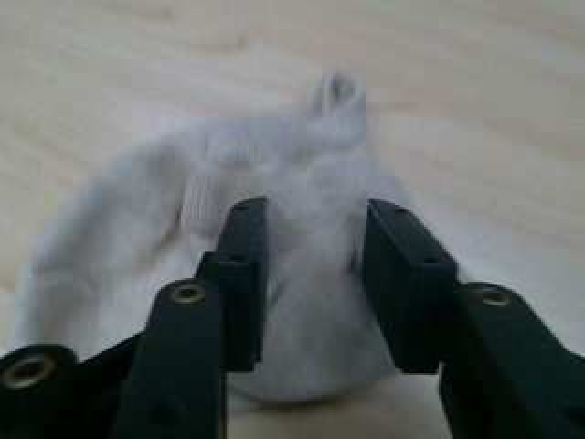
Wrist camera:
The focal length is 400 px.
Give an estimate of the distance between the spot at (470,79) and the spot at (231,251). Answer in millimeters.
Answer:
121 mm
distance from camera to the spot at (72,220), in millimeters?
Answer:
103 mm
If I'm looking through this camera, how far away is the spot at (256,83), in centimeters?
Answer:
14.1 cm
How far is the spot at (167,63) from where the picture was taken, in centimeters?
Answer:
14.3 cm
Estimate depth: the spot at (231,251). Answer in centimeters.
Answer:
7.5 cm
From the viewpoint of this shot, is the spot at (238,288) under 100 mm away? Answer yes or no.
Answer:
yes
